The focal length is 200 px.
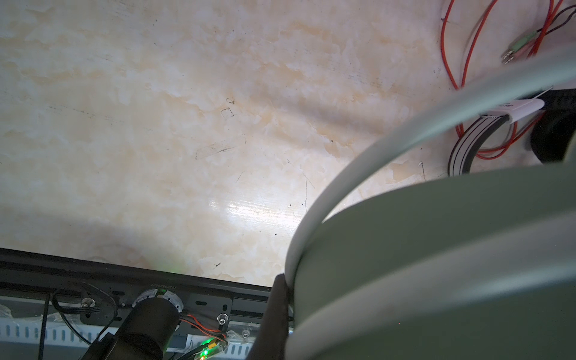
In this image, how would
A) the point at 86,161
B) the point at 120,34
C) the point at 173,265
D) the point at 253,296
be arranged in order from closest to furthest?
the point at 120,34
the point at 86,161
the point at 173,265
the point at 253,296

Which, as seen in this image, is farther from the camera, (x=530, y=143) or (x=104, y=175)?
(x=530, y=143)

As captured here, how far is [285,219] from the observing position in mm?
297

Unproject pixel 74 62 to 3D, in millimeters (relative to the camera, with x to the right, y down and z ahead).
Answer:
(-242, -113, 225)

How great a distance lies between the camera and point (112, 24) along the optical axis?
22.2 centimetres

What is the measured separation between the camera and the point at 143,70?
9.25 inches

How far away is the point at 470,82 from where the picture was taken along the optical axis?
0.947 ft

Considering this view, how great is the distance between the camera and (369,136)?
0.940ft

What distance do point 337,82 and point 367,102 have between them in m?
0.051

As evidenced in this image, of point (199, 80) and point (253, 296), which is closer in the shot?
point (199, 80)

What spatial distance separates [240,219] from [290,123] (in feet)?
0.476

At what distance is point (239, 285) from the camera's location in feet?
1.024

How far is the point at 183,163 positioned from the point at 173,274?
15.8 cm

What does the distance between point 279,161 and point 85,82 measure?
23.9 cm

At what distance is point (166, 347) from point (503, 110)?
50.4 centimetres

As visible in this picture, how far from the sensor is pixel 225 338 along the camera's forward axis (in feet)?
1.020

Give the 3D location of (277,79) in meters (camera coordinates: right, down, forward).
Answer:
(-0.016, -0.108, 0.255)

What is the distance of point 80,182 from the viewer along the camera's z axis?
25.2 cm

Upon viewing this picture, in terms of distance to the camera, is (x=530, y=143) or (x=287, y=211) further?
(x=530, y=143)

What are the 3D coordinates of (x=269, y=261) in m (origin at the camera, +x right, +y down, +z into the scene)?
(-0.033, 0.129, 0.309)

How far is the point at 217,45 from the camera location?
239 mm

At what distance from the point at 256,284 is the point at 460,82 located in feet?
1.352

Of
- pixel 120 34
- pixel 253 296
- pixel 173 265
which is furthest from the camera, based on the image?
pixel 253 296
